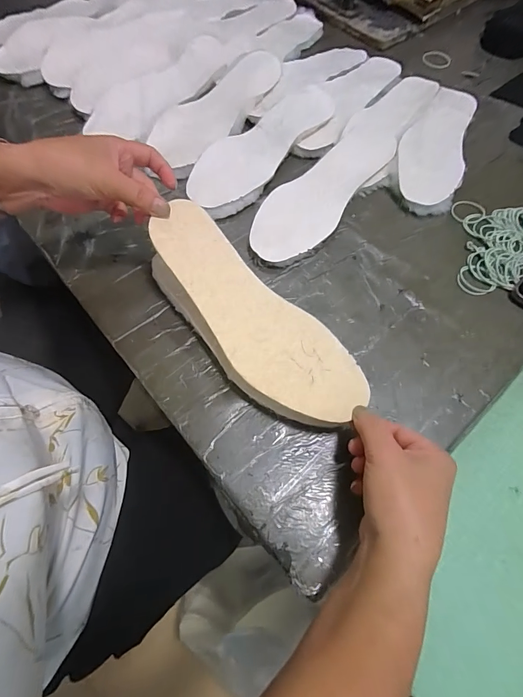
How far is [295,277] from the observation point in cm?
41.8

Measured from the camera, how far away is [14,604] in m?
0.169

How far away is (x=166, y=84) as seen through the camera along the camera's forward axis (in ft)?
1.667

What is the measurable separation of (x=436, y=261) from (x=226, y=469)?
0.339m

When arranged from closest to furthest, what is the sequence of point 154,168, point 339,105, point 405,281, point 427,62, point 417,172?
1. point 154,168
2. point 405,281
3. point 417,172
4. point 339,105
5. point 427,62

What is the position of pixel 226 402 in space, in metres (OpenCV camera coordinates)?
(-0.034, 0.053, 0.348)

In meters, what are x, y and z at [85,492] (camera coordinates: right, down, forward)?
(-0.161, 0.131, 0.326)

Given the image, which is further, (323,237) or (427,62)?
(427,62)

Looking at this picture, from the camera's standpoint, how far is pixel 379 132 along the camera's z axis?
49.7cm

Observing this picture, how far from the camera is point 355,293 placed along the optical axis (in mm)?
409

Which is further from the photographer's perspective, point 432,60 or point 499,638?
point 432,60

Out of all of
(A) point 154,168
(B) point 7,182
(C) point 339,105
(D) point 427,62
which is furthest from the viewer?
(D) point 427,62

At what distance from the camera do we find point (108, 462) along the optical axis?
1.199ft

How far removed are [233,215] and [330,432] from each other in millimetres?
290

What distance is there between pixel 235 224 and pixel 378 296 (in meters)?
0.195

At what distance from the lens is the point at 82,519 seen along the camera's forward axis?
12.36 inches

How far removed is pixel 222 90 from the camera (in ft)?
1.750

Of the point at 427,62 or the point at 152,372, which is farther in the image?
the point at 427,62

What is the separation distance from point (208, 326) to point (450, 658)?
36.4cm

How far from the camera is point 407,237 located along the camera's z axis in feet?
1.463

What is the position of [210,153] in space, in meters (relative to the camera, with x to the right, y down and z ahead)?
(-0.067, -0.257, 0.472)

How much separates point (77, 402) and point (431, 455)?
1.070 feet
